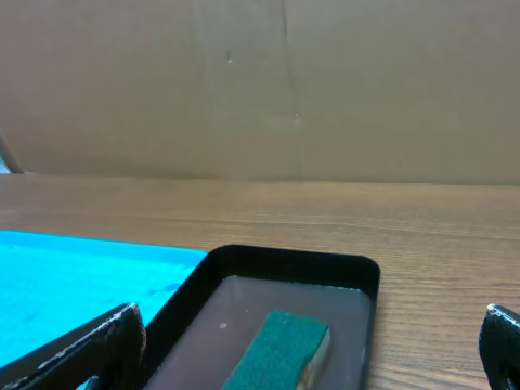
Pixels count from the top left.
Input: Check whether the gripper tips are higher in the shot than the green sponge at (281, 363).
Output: yes
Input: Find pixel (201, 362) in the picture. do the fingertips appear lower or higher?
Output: higher
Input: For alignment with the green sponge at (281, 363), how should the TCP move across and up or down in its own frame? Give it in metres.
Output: 0.022 metres to the left, then 0.152 metres down
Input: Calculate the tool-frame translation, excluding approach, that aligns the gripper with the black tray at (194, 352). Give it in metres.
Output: 0.103 metres to the left, then 0.186 metres down
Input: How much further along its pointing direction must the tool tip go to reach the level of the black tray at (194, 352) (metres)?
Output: 0.151 metres
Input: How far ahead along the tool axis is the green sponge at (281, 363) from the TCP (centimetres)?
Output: 11.3 centimetres
